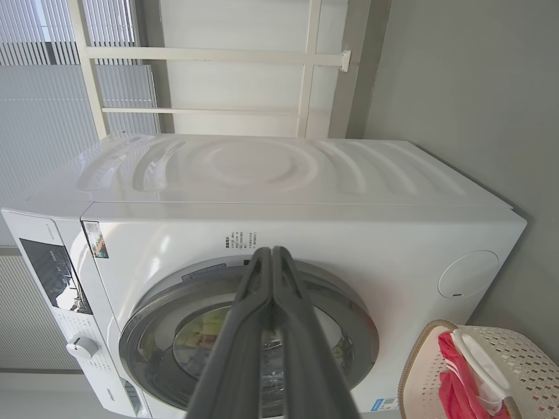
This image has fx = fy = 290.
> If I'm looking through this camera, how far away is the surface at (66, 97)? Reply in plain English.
By my estimate, the surface at (66, 97) is 975 millimeters from the camera.
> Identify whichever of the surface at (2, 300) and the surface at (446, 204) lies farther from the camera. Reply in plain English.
Looking at the surface at (2, 300) and the surface at (446, 204), the one further back is the surface at (2, 300).
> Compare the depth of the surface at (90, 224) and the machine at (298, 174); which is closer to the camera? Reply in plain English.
In the depth comparison of the surface at (90, 224) and the machine at (298, 174), the closer one is the surface at (90, 224).
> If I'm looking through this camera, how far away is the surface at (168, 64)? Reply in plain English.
The estimated depth of the surface at (168, 64) from the camera is 928 millimeters.
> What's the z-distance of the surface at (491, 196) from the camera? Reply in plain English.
The camera sees the surface at (491, 196) at a depth of 466 millimeters.
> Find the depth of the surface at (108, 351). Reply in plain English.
The range from the camera to the surface at (108, 351) is 505 millimeters.
